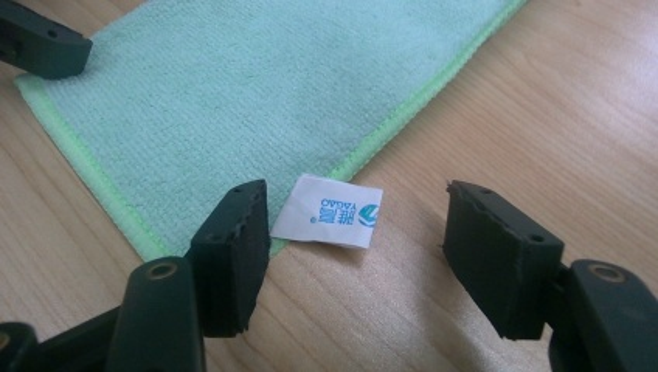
With the gripper opened to 1 cm, will the small white care label at (329, 210) fit between the fingers? Answer: No.
which one is more distant the cloth at (232, 92) or the small white care label at (329, 210)
Reply in plain English. Answer: The cloth is the farther one.
